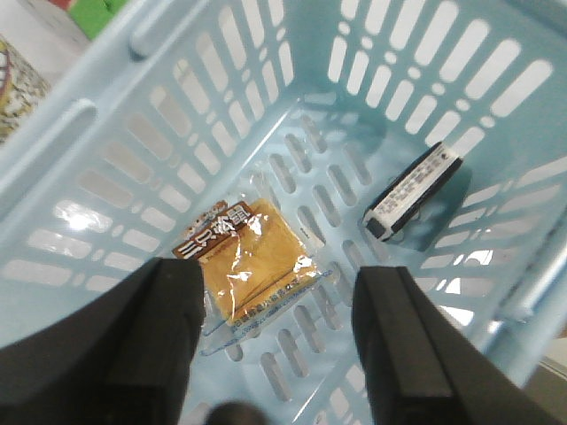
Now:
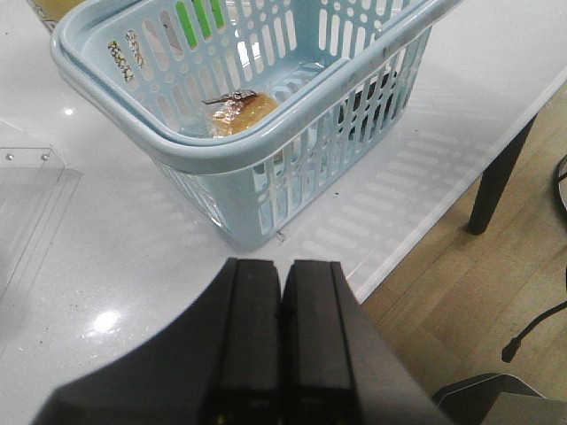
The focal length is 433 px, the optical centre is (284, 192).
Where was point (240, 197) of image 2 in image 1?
out of view
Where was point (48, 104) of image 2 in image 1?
out of view
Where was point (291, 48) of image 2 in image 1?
[287, 83]
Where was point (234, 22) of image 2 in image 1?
[203, 108]
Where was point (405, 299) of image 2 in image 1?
hidden
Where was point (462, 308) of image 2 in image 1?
hidden
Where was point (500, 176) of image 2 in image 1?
hidden
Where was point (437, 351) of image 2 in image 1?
hidden
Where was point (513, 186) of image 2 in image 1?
hidden
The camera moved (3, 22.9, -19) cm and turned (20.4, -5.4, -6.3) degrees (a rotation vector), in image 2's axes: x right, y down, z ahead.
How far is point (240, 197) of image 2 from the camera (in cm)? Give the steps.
Match in image 1: out of view, so can't triangulate
Estimated depth ≈ 33.9 cm
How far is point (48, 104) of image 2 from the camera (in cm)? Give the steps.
Match in image 1: out of view, so can't triangulate
Estimated depth ≈ 58.8 cm
